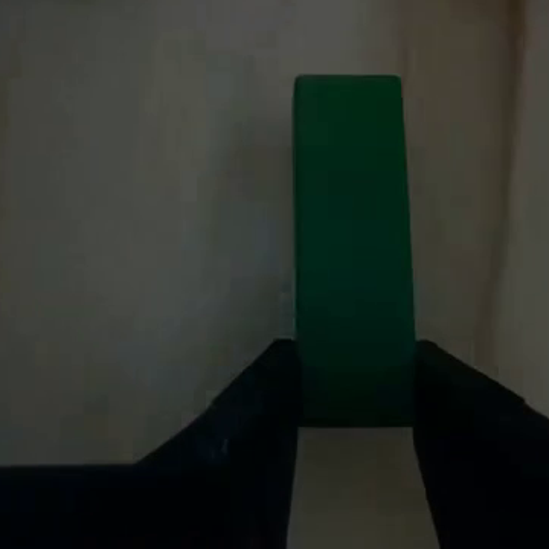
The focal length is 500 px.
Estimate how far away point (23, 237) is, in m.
0.124
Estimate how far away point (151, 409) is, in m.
0.120
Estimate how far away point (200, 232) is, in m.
0.127
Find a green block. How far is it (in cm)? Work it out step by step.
Pixel: (356, 311)
Endpoints: (351, 77), (356, 426)
Span in the image = √((356 - 351)² + (426 - 77)²) = 349 px
Actual span ≈ 7.0 cm
Distance from the camera = focal length × actual span / span in the image = 500 × 7.0 / 349 = 10.0 cm
